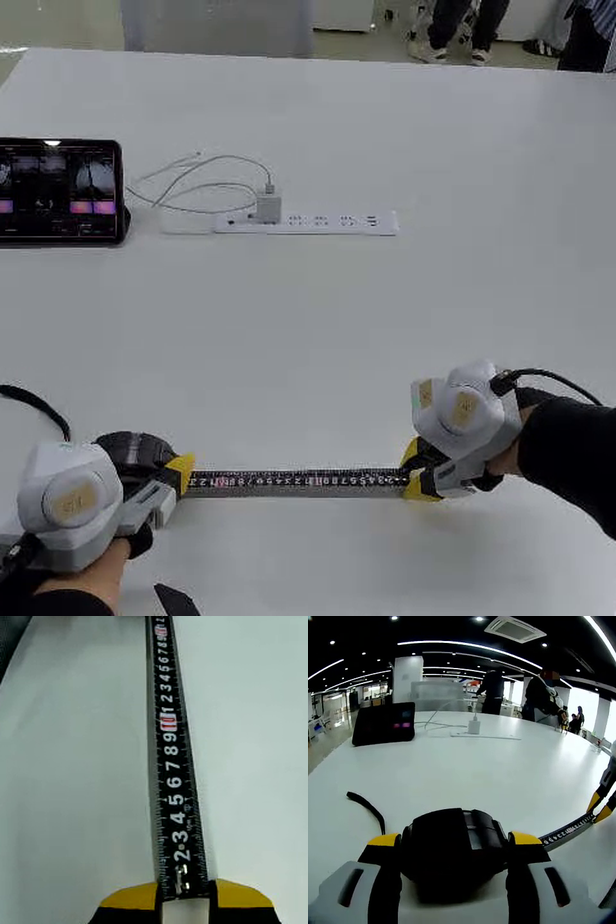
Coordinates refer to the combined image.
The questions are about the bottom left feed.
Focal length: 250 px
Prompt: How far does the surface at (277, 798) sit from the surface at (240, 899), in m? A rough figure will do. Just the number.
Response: 0.08

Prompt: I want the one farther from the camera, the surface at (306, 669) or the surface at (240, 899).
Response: surface at (306, 669)

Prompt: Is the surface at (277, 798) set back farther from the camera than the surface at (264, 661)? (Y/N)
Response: N

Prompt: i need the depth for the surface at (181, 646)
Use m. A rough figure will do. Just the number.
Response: 0.20

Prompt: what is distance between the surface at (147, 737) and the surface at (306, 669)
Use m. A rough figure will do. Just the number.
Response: 0.15

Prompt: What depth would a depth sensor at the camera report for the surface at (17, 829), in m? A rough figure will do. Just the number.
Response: 0.16

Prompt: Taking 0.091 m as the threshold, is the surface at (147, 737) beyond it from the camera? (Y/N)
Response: Y

